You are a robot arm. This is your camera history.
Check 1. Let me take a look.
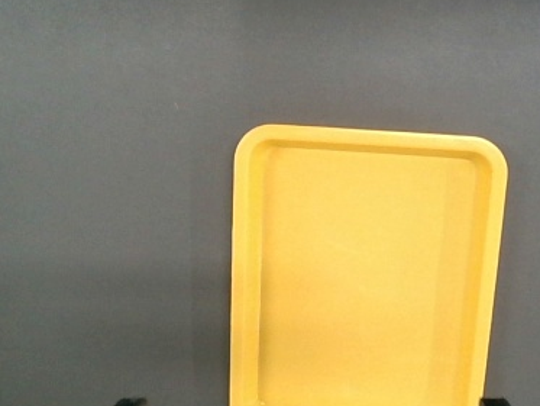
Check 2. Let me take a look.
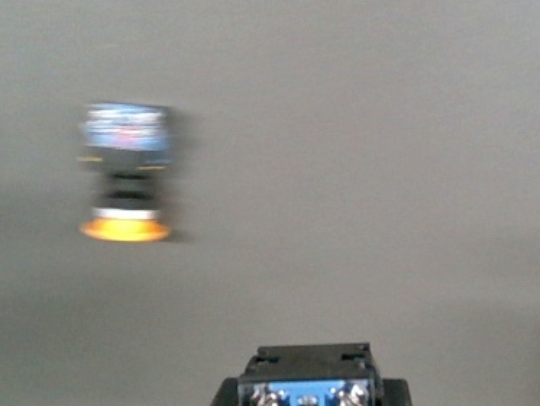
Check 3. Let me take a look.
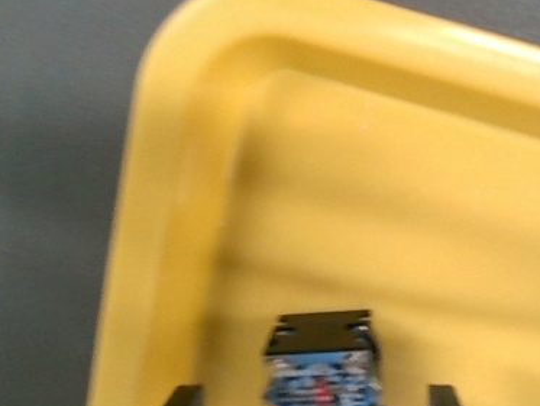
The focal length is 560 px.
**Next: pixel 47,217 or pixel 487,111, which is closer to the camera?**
pixel 487,111

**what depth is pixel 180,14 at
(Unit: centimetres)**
15.0

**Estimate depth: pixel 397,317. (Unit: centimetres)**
19.0

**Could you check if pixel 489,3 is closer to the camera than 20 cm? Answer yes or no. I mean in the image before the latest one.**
No.

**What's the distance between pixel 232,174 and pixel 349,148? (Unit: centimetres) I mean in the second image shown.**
7.3

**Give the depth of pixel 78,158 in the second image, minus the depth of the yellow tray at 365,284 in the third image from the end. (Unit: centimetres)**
-22.5

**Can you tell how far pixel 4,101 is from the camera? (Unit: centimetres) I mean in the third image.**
19.9

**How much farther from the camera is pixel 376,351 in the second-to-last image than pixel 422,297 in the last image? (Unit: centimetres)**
18.0

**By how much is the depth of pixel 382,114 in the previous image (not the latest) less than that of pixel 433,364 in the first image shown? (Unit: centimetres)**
24.8

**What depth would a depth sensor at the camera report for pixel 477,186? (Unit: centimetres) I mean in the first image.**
54.3

